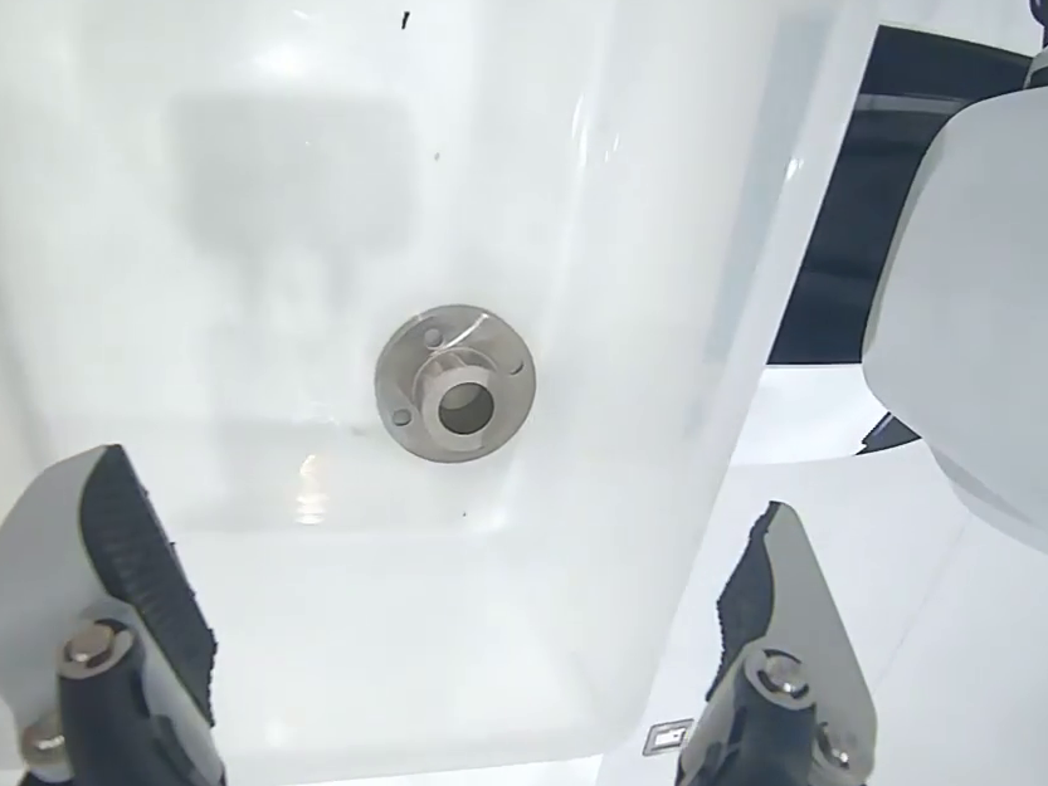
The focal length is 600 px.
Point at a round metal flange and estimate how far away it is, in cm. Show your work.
Pixel: (452, 380)
Opposite edges: (397, 441), (510, 328)
Size in the image = sqrt((510 - 397)**2 + (441 - 328)**2) = 160 px
Real size ~ 5.4 cm
Depth = focal length * real size / size in the image = 600 * 5.4 / 160 = 20.2 cm
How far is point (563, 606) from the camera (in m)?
0.224
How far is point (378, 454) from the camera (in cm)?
22.3
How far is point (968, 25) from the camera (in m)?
0.493
